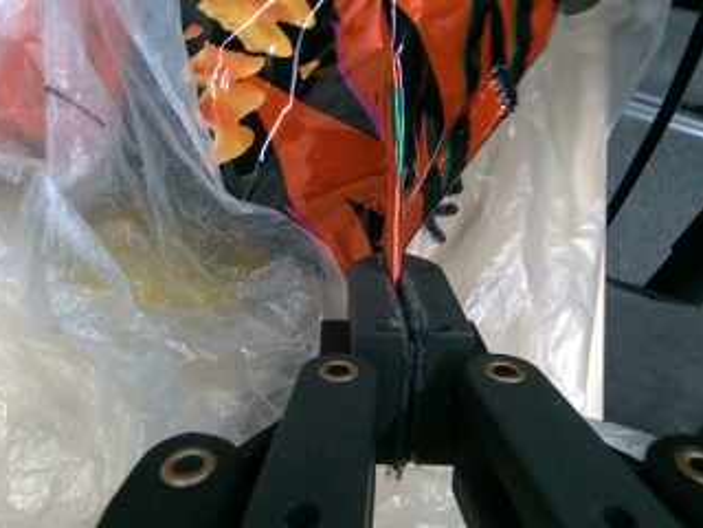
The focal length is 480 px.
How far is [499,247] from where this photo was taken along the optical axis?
0.638 ft

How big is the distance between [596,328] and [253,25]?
0.16 metres

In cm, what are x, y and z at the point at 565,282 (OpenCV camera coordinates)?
(8.6, 0.7, 19.0)

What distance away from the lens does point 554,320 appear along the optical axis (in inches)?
7.17

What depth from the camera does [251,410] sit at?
0.16m

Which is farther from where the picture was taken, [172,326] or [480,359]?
[172,326]

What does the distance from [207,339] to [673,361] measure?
0.24 meters

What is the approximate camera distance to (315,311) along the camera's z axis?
17.1cm

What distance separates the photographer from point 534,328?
0.18 m

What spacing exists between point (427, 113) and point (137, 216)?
0.12 metres

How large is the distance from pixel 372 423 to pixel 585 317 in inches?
5.96

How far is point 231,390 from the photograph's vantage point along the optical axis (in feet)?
0.53

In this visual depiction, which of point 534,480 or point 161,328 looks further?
point 161,328

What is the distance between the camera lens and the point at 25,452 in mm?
146

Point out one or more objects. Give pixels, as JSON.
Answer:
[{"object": "chip bag", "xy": [367, 133]}]

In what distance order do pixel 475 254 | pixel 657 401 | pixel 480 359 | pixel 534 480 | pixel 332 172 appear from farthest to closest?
pixel 657 401 > pixel 475 254 > pixel 332 172 > pixel 480 359 > pixel 534 480

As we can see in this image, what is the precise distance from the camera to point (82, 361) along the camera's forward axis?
6.30 inches

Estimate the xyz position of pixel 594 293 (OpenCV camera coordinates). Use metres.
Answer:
(0.097, 0.012, 0.190)
